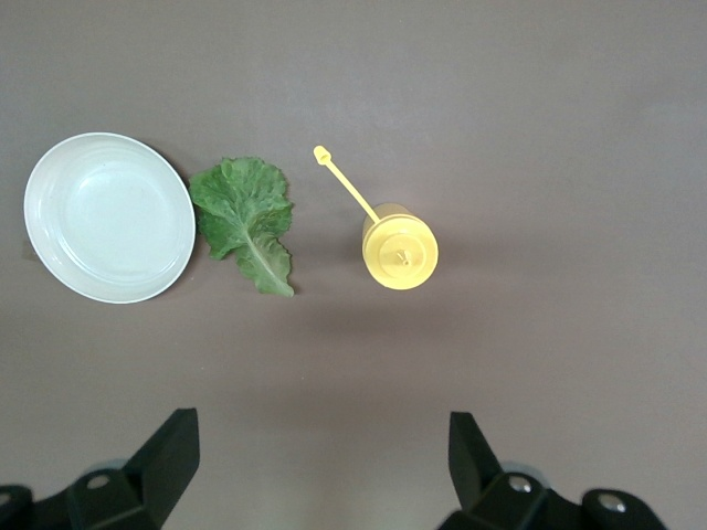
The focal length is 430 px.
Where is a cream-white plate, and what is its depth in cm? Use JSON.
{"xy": [108, 212], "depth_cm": 50.9}
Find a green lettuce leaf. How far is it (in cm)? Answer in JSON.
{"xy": [241, 201], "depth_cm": 49.7}
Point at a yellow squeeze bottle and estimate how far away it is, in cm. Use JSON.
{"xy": [401, 253], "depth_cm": 34.6}
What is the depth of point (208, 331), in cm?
54.6
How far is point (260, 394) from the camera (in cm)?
56.4
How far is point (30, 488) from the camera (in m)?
0.598
